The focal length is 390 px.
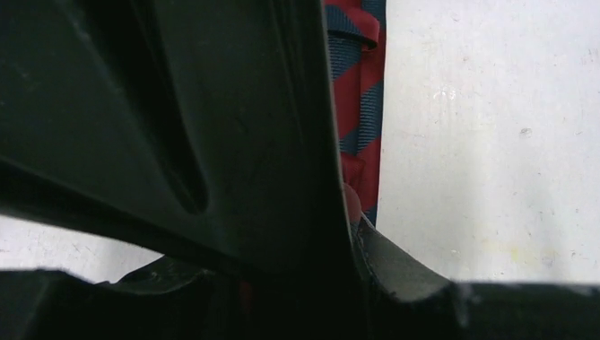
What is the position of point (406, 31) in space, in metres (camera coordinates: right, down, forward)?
(0.051, -0.066, 0.181)

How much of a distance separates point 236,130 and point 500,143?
13.9cm

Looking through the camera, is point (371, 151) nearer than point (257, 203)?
No

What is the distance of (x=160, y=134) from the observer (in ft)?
0.189

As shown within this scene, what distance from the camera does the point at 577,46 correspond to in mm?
172

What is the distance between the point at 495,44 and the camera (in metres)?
0.175

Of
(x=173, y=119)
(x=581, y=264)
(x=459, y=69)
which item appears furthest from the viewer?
(x=459, y=69)

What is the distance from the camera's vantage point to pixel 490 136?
0.162m

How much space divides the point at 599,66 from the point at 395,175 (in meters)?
0.109

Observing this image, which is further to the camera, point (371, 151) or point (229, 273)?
point (371, 151)

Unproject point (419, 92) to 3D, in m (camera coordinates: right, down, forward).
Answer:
(0.053, -0.034, 0.170)

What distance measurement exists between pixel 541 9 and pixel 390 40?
0.076 m

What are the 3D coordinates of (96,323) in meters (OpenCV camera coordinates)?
(-0.017, 0.013, 0.032)

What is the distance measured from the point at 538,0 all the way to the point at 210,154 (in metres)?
0.195

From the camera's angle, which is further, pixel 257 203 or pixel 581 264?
pixel 581 264

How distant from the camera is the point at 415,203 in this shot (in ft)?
0.509

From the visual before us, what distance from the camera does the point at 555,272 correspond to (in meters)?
0.143

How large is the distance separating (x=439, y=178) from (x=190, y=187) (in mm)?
120

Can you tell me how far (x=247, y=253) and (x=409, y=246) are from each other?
9.5 cm

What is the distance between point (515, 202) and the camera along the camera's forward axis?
15.2 cm

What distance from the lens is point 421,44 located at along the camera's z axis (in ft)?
0.584

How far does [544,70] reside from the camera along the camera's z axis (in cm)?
17.0

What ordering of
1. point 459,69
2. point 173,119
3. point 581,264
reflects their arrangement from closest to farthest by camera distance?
point 173,119, point 581,264, point 459,69
